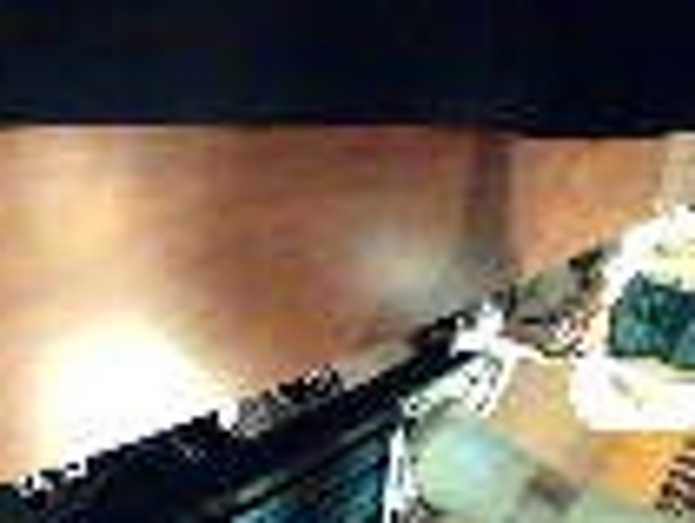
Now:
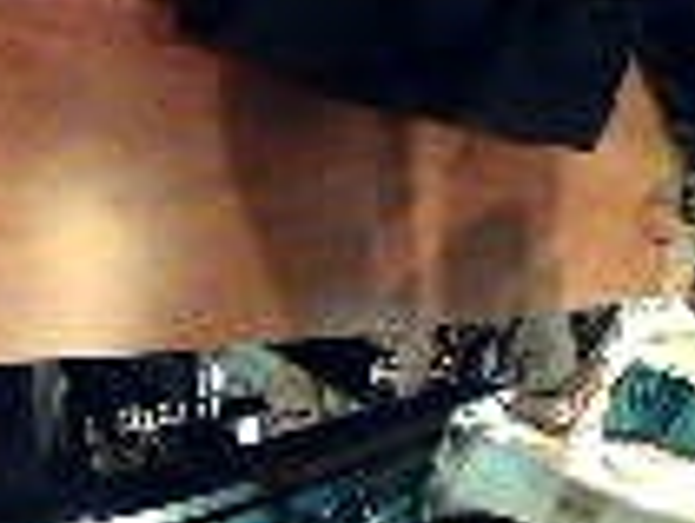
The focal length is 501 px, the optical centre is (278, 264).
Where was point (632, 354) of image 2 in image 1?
[633, 268]
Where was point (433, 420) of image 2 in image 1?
[382, 418]
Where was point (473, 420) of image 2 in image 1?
[427, 406]
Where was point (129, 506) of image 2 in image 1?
out of view
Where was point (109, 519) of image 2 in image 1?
out of view
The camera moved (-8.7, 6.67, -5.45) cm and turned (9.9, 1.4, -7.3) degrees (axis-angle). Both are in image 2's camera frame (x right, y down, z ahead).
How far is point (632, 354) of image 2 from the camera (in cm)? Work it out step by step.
In image 1: (633, 268)
Lens distortion: too large to triangulate
Estimated depth ≈ 107.2 cm
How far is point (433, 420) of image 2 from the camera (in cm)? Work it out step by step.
In image 1: (382, 418)
Lens distortion: too large to triangulate
Estimated depth ≈ 45.7 cm
